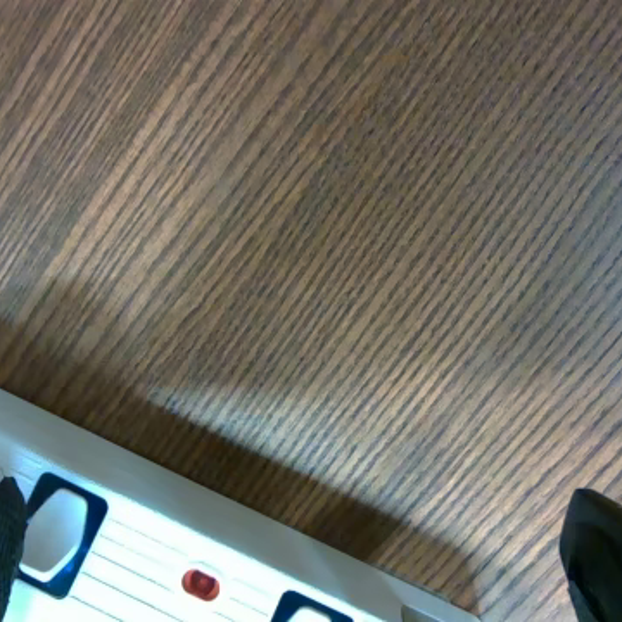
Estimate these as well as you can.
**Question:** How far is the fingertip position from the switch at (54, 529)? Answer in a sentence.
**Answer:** I estimate 52 millimetres.

